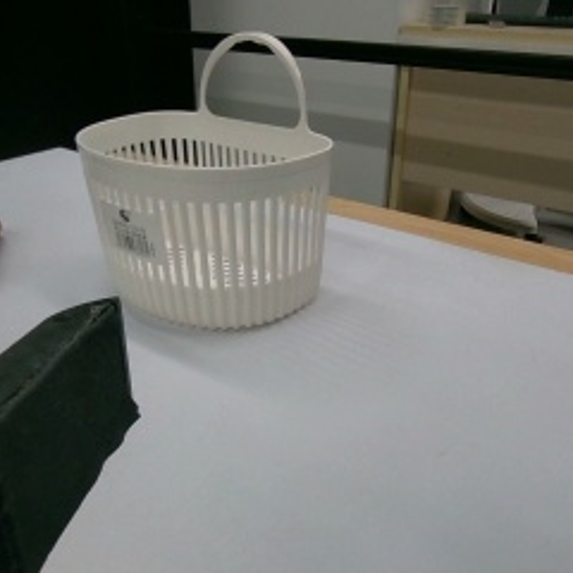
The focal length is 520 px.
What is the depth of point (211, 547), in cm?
18.7
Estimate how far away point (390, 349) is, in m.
0.30
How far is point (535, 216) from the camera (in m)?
2.03
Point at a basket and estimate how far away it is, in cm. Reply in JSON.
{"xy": [208, 185], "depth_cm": 26.1}
